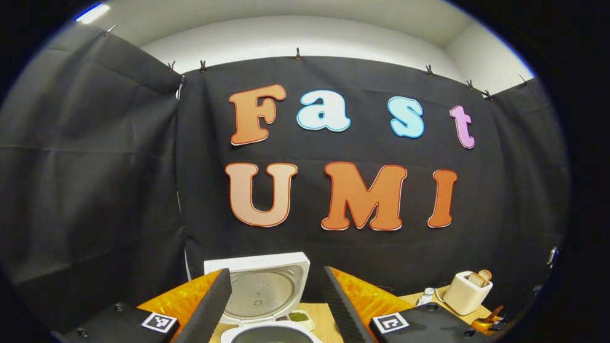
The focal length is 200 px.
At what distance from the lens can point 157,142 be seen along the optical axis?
706 mm

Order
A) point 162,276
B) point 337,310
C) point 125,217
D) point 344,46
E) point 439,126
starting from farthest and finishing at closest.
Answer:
point 344,46 → point 439,126 → point 162,276 → point 125,217 → point 337,310

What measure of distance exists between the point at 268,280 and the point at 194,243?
673mm

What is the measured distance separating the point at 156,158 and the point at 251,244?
62.8cm

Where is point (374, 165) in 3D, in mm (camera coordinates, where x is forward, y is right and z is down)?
(798, 294, -32)

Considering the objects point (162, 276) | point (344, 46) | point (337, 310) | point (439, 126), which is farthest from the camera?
point (344, 46)

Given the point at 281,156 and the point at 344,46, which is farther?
the point at 344,46

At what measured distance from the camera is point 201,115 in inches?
33.97

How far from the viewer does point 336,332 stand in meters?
0.455

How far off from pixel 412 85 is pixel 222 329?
1.510 meters

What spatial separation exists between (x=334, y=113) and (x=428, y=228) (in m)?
0.731

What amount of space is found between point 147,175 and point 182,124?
0.368 metres

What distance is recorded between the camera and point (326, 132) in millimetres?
825

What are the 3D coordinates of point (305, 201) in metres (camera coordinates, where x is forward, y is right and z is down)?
(0.784, 0.005, 0.139)

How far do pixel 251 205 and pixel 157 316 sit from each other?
0.769m

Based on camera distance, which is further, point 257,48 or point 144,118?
point 257,48

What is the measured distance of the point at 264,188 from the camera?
0.801 m

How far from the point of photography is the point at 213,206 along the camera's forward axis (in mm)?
824

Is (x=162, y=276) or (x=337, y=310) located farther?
(x=162, y=276)

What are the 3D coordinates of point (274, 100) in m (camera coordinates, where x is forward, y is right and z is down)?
(0.858, -0.131, -0.379)

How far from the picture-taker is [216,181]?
836 mm

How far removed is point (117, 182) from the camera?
46.5 centimetres

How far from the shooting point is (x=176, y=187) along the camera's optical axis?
805 millimetres
